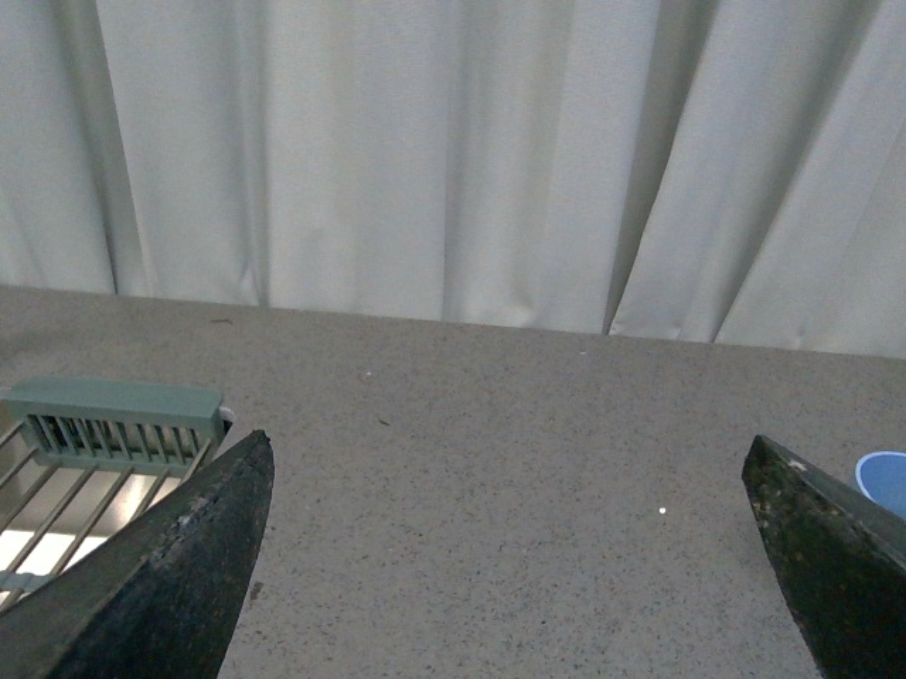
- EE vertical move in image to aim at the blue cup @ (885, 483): down
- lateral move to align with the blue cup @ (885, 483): right: 26.3 centimetres
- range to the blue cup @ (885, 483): 35.4 centimetres
